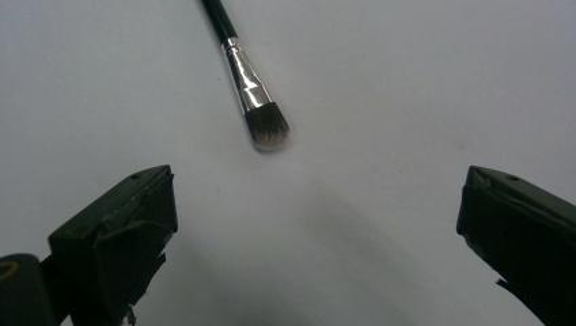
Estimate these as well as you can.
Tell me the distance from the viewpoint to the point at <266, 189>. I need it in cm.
I'd estimate 16.0 cm.
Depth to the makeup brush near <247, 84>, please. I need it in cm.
Approximately 17.0 cm.
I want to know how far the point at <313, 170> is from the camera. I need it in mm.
The point at <313, 170> sits about 161 mm away.
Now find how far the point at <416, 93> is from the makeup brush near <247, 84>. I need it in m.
Best guess: 0.098 m.
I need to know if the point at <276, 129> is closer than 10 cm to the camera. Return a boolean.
false
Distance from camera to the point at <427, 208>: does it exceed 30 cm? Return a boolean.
false
